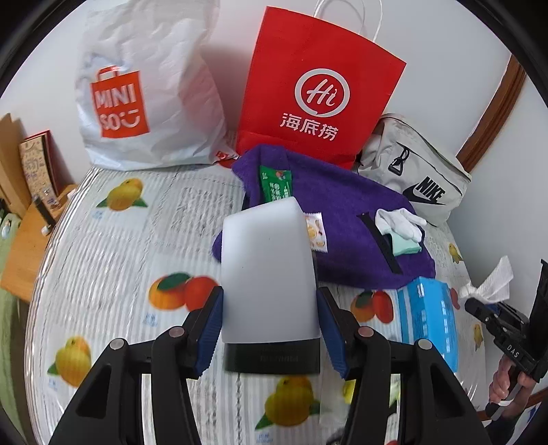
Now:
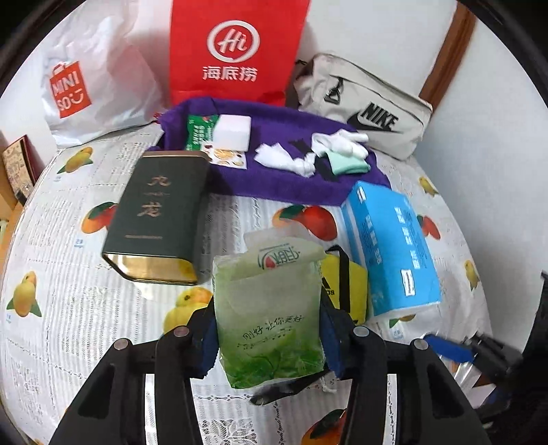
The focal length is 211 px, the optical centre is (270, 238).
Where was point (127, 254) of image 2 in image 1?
[263, 375]
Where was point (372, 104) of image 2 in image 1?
[427, 178]
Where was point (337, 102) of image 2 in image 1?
[399, 172]
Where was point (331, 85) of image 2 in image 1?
[395, 153]
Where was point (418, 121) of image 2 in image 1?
[459, 192]
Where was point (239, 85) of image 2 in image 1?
[315, 141]
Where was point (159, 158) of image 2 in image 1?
hidden
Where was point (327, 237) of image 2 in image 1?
[386, 320]
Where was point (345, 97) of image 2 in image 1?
[406, 168]
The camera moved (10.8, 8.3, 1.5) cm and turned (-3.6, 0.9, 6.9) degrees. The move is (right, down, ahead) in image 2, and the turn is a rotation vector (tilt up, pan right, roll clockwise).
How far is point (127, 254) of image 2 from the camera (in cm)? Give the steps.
Match in image 1: (263, 375)
Lens distortion: too large to triangulate
Depth ≈ 12.7 cm
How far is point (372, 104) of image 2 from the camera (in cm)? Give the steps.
Match in image 1: (427, 178)
Lens distortion: too large to triangulate
Depth ≈ 33.5 cm
